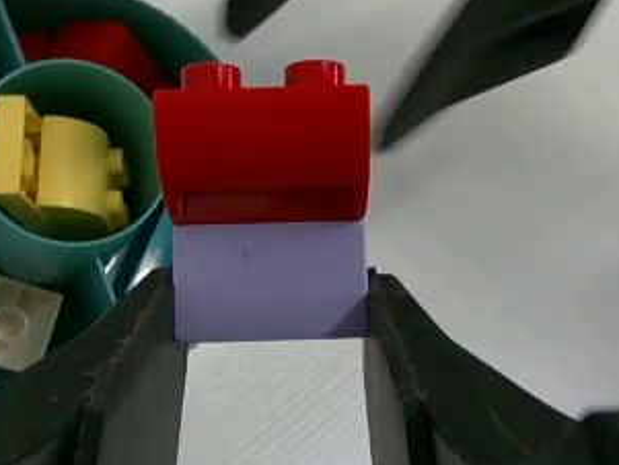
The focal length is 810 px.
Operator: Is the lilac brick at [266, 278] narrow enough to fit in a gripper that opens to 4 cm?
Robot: yes
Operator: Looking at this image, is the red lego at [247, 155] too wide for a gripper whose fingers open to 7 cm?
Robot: no
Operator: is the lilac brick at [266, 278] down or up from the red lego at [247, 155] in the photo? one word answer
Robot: down
